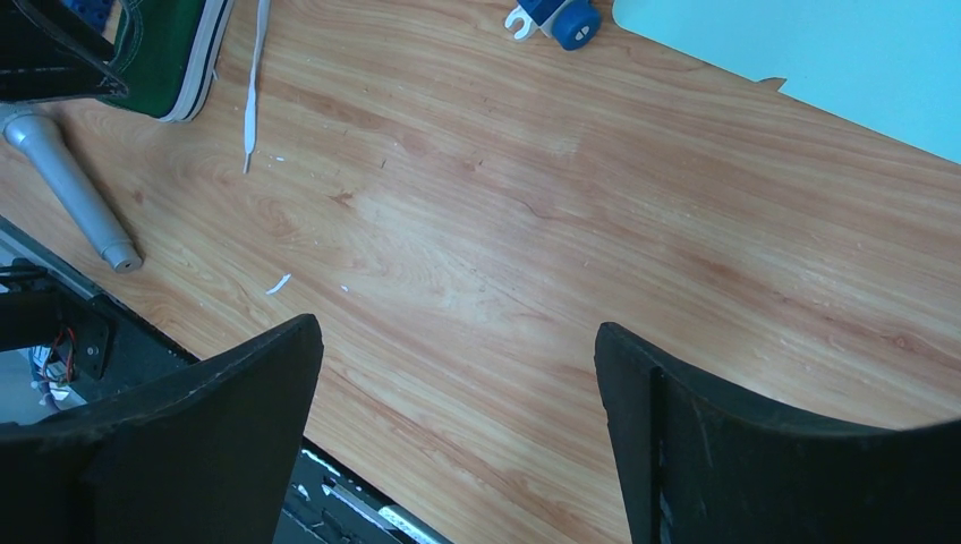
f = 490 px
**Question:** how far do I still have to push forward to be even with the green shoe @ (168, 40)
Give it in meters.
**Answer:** The green shoe @ (168, 40) is 0.322 m ahead.

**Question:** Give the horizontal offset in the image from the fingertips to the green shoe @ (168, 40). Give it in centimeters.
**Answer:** Around 25.2 cm to the left.

